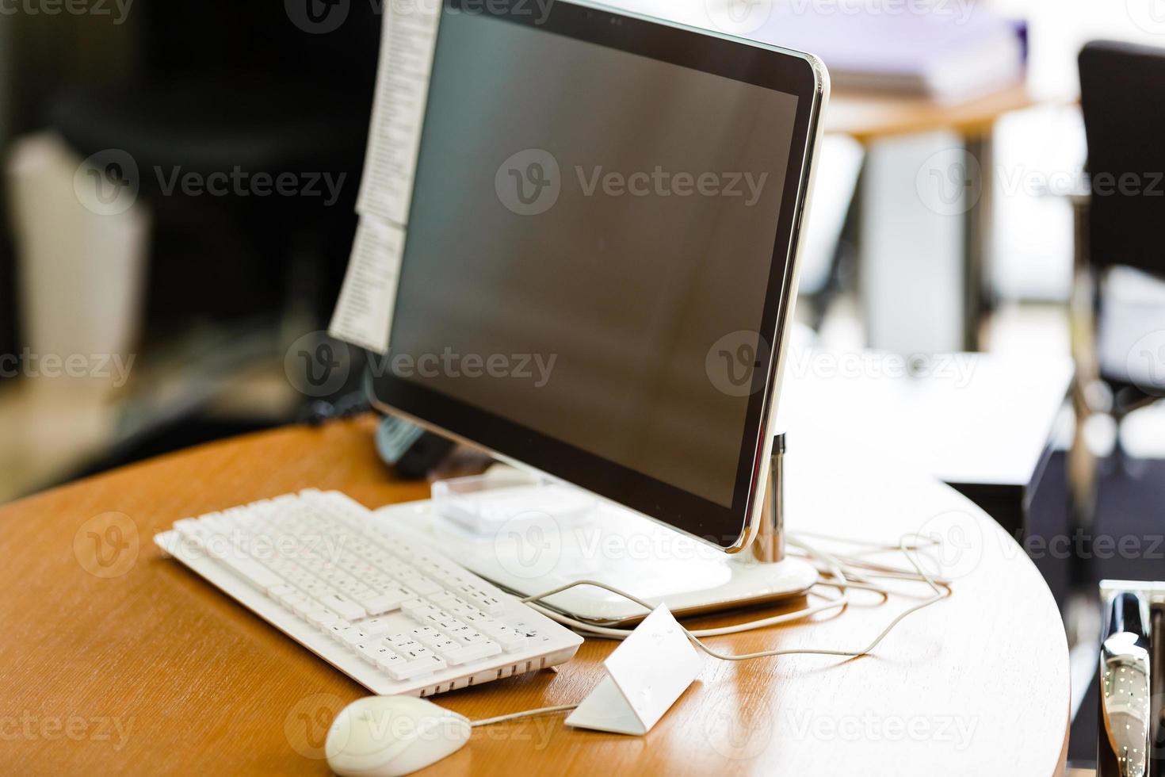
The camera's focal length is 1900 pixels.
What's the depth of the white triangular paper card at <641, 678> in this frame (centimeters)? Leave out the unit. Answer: 132.9
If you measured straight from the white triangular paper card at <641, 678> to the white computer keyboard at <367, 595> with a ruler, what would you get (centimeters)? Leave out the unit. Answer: 24.7
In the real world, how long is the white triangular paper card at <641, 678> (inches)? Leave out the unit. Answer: 3.7
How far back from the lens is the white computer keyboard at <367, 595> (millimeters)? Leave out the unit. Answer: 1459
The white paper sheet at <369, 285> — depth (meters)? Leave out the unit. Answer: 1.776
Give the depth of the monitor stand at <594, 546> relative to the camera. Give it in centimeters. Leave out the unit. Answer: 159.5
